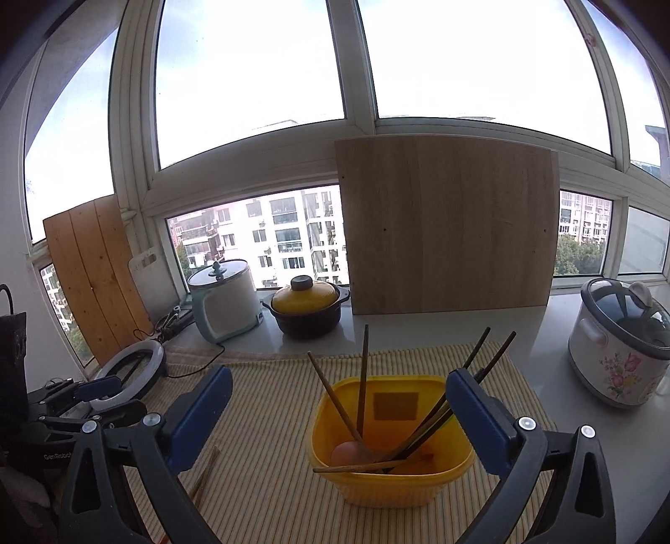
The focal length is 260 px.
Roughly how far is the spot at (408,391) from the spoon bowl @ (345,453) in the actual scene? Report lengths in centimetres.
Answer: I get 9.3 centimeters.
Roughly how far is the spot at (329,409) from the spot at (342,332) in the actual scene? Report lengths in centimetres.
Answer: I get 33.8 centimeters.
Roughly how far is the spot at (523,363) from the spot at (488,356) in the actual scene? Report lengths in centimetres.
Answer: I get 8.2 centimeters.
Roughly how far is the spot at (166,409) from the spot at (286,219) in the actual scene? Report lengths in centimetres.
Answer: I get 55.1 centimeters.
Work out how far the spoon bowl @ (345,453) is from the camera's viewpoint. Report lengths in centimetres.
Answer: I'd say 20.4 centimeters.
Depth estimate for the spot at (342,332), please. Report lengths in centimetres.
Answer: 57.2 centimeters from the camera.
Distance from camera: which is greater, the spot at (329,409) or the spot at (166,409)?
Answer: That would be the spot at (166,409).
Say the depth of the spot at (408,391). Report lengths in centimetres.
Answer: About 25.1 centimeters from the camera.
